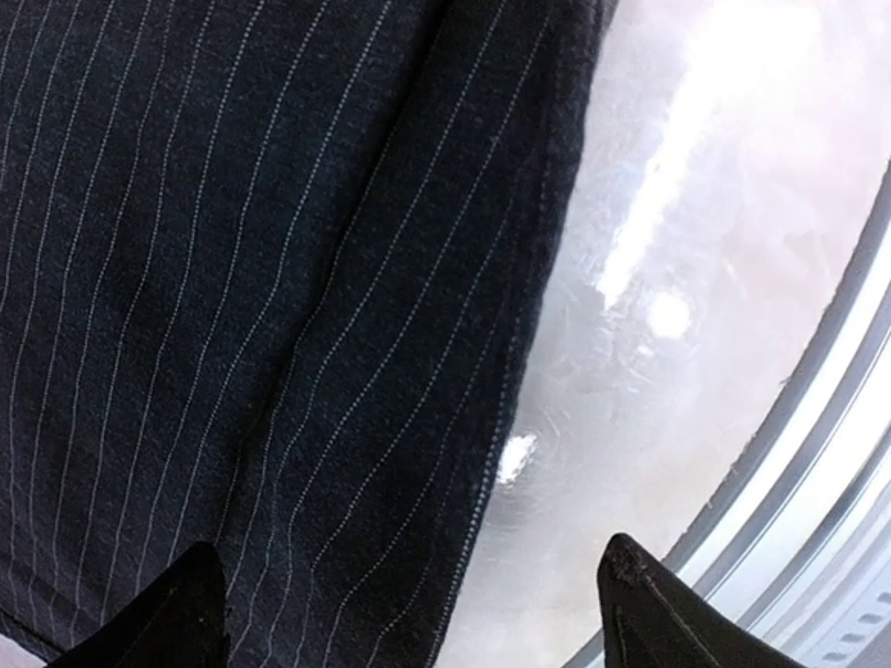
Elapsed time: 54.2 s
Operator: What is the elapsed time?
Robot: 54.2 s
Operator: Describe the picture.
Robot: A dark pinstriped cloth lies over a shiny pale surface with a curved, ridged silvery-white rim at the right, and two black gripper tips show at the bottom.
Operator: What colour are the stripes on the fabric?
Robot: The stripes are white.
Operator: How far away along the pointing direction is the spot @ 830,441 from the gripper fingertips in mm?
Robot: 27 millimeters ahead.
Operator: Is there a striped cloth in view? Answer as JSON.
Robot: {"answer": "yes"}
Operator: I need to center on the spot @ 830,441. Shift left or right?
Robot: From what I can see, right.
